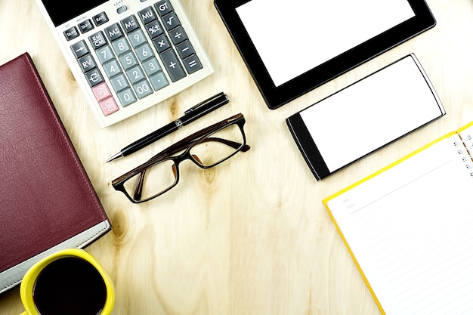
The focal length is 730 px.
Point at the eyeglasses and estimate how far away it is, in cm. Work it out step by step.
Location: (193, 150)
Edge pixels: (121, 191), (243, 125)
Apparent span = sqrt((243 - 121)^2 + (191 - 125)^2) = 139 px
True span ≈ 14.0 cm
Distance = focal length * true span / apparent span = 730 * 14.0 / 139 = 73.5 cm
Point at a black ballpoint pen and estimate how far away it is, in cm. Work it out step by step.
Location: (176, 124)
Edge pixels: (106, 160), (226, 95)
Apparent span = sqrt((226 - 106)^2 + (160 - 95)^2) = 136 px
True span ≈ 13.5 cm
Distance = focal length * true span / apparent span = 730 * 13.5 / 136 = 72.5 cm
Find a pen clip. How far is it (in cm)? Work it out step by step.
Location: (205, 102)
Edge pixels: (183, 112), (224, 93)
Apparent span = sqrt((224 - 183)^2 + (112 - 93)^2) = 45 px
True span ≈ 4.4 cm
Distance = focal length * true span / apparent span = 730 * 4.4 / 45 = 71.4 cm
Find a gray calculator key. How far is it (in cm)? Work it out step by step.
Location: (172, 65)
Edge pixels: (165, 51), (179, 79)
Apparent span = sqrt((179 - 165)^2 + (79 - 51)^2) = 31 px
True span ≈ 3.0 cm
Distance = focal length * true span / apparent span = 730 * 3.0 / 31 = 70.6 cm
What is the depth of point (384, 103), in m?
0.722
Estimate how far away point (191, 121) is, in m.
0.730
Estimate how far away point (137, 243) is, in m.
0.736
